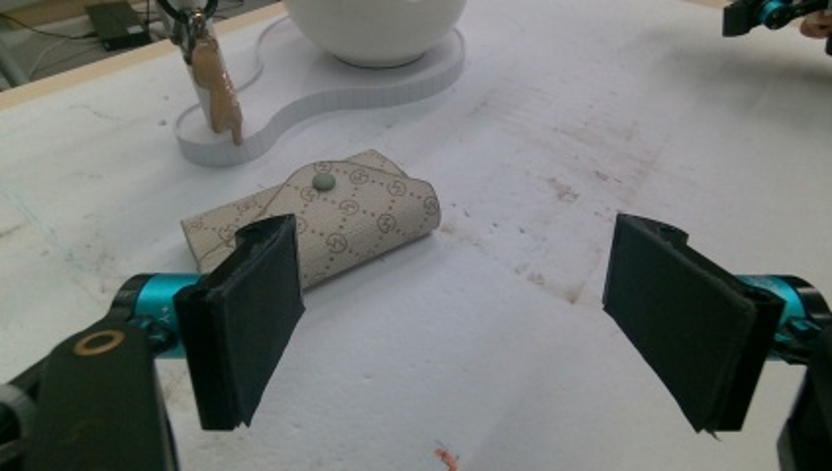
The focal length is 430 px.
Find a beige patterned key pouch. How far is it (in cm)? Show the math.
Pixel: (362, 207)
Edge pixels: (292, 176), (335, 273)
Span in the image = √((335 − 292)² + (273 − 176)²) = 106 px
Actual span ≈ 4.9 cm
Distance from the camera = focal length × actual span / span in the image = 430 × 4.9 / 106 = 19.9 cm
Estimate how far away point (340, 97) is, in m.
0.29
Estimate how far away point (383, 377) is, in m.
0.17
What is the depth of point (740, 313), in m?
0.07
